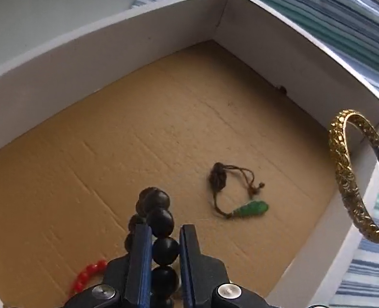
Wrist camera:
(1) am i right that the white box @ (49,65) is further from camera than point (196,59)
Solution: no
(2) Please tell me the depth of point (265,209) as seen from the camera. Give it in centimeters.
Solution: approximately 31.0 cm
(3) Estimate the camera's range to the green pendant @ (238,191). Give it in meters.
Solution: approximately 0.320 m
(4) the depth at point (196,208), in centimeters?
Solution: approximately 29.6 cm
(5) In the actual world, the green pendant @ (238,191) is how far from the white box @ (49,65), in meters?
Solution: approximately 0.233 m
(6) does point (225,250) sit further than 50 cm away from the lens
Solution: no
